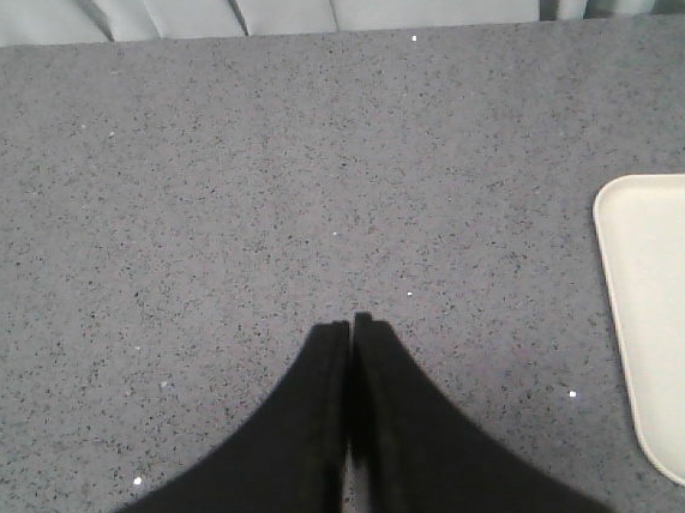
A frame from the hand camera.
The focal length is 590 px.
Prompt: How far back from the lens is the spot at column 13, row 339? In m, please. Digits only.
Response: 0.451

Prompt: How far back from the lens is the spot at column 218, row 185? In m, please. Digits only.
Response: 0.498

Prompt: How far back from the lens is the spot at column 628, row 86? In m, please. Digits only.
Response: 0.499

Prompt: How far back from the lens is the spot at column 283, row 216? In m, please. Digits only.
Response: 0.477

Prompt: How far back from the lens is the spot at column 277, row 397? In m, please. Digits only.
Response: 0.090

